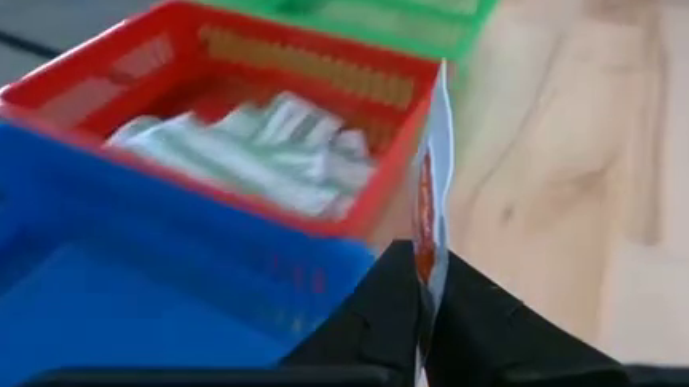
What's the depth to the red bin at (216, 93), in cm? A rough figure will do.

29 centimeters

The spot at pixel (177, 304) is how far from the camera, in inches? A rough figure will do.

8 inches

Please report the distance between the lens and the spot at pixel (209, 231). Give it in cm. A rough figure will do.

17 centimeters

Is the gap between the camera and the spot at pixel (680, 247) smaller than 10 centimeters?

nope

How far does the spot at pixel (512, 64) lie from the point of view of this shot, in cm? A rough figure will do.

32 centimeters

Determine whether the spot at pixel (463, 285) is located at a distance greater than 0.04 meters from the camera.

yep

